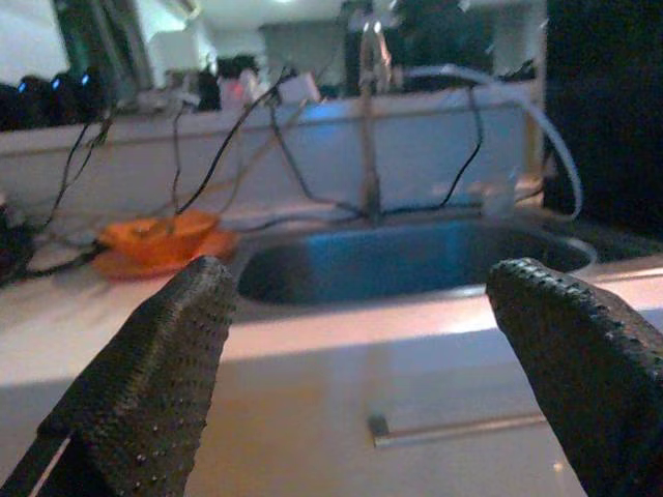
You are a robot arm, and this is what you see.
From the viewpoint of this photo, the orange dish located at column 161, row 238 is 23.0in away.
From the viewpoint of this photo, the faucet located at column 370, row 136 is 30.2in away.
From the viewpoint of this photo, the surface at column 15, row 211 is 29.3in away.
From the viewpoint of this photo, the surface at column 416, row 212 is 32.9in away.
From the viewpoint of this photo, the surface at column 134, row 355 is 2.5in away.
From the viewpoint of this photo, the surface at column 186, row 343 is 2.9in away.
